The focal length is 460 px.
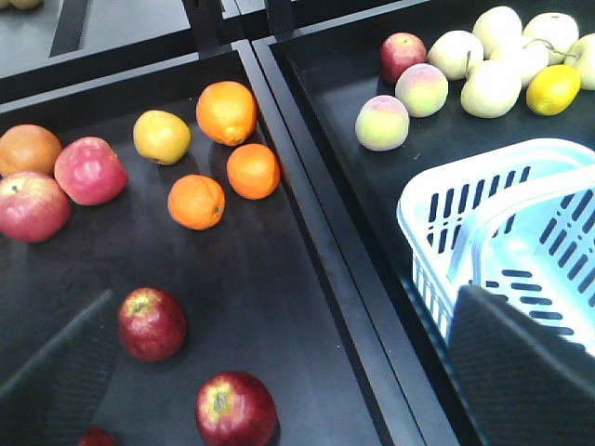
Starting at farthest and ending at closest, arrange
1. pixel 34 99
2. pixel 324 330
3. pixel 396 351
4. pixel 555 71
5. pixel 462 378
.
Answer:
pixel 34 99 → pixel 555 71 → pixel 324 330 → pixel 396 351 → pixel 462 378

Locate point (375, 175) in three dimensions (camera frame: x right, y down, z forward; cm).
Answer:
(12.5, -4.1, 66.3)

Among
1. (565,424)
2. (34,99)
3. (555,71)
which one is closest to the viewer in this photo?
(565,424)

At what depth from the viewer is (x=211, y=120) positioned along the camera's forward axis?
2.251 feet

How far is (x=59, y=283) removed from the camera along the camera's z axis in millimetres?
610

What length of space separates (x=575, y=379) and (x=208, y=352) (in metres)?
0.486

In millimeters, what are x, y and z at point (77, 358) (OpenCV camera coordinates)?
(-44, 33, 98)

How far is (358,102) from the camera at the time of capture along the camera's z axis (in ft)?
2.518

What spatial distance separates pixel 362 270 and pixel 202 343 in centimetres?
20.2

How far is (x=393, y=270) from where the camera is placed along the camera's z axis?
516 mm

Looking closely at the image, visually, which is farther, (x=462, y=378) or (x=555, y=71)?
(x=555, y=71)

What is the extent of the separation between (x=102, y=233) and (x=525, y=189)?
54.6 cm

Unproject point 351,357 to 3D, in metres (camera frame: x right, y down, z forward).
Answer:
(0.065, 0.156, 0.471)

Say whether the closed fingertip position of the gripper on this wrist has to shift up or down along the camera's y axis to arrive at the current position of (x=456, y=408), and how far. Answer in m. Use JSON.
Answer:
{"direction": "down", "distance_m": 0.157}

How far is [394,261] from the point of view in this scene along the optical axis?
1.752 feet

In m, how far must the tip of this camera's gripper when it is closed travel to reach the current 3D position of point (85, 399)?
0.050

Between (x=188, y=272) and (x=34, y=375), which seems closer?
(x=34, y=375)

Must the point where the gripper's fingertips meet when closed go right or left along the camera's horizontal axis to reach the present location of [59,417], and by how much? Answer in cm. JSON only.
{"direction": "left", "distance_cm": 4.5}

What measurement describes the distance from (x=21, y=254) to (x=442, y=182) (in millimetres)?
566

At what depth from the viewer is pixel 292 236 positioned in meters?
0.608

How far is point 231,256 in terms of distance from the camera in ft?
1.973

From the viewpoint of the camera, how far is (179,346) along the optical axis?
1.662ft

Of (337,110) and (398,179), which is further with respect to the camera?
(337,110)

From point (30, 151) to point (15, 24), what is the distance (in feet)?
1.962

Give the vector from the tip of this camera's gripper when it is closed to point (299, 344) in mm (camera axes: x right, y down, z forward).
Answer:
(13, 127, 394)

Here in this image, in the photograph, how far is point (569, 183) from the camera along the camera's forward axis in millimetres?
303

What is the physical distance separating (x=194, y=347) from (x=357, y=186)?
0.977 feet
